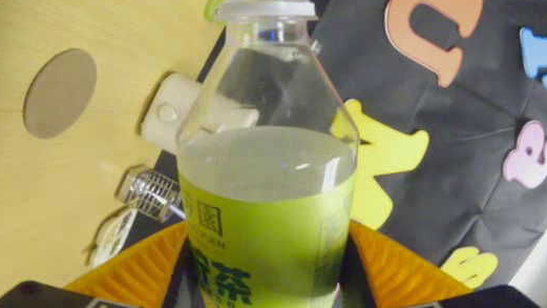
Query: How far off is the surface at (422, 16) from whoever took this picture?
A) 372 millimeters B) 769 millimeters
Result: B
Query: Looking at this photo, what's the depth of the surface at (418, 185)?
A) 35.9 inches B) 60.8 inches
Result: A
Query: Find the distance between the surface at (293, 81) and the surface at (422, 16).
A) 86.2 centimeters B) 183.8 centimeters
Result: A
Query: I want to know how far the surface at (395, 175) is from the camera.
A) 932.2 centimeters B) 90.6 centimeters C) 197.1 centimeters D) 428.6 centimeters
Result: B
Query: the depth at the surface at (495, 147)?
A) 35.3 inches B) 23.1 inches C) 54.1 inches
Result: A
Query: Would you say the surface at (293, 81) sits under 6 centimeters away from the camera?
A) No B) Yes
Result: A
